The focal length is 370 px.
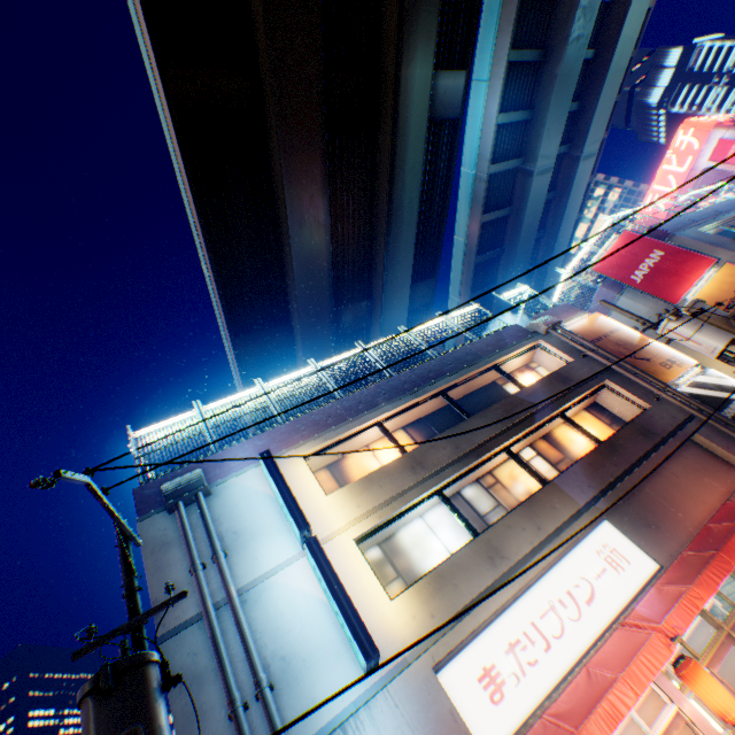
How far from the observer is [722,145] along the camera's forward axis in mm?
49125

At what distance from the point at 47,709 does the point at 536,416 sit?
267 feet

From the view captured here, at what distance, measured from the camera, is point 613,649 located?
284 inches

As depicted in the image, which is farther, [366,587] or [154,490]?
[154,490]

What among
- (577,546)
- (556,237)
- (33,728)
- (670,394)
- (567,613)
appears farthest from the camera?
(33,728)

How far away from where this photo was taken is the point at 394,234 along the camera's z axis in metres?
24.7

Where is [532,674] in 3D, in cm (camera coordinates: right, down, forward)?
(331, 616, 737)

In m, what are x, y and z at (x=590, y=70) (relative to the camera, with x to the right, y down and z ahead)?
(15.96, -21.22, 26.27)

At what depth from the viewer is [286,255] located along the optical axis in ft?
72.5

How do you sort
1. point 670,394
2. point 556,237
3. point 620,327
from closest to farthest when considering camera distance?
point 670,394, point 620,327, point 556,237

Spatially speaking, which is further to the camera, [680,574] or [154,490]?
[154,490]

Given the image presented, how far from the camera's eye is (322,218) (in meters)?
21.1

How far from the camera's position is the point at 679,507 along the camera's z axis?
10.3m

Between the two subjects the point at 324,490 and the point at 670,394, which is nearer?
the point at 324,490

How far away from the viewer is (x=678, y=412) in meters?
12.7

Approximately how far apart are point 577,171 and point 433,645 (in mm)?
34717

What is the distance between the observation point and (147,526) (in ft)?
30.3

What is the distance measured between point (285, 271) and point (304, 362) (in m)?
6.65

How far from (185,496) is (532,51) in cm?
3042

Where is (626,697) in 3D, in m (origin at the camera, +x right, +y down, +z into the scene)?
(4.39, 5.59, 6.22)

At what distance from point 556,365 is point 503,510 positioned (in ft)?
24.5

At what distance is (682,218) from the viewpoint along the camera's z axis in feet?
66.1

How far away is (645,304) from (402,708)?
1964 centimetres
